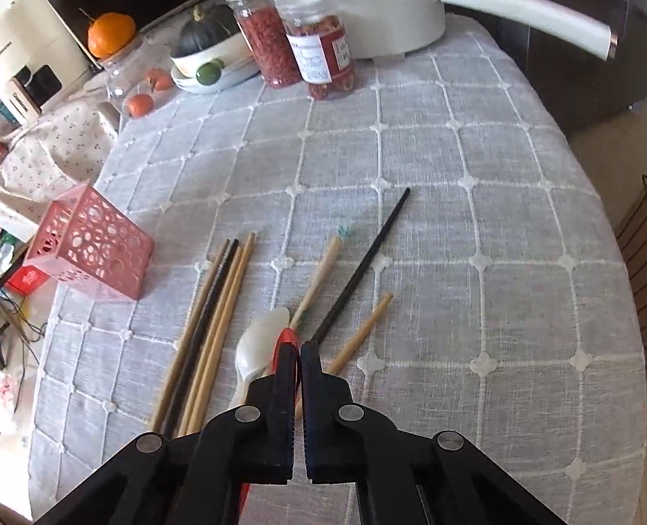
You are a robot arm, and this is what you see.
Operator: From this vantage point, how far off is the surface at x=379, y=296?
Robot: 20.9 centimeters.
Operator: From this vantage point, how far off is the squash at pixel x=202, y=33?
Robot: 32.1 centimeters.
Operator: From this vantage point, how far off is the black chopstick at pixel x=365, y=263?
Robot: 21.8 centimeters.
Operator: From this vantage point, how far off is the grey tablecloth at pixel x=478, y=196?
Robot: 22.3 centimeters.
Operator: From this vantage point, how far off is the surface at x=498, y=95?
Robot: 26.2 centimeters.
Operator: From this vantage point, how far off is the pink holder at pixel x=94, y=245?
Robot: 21.2 centimeters.
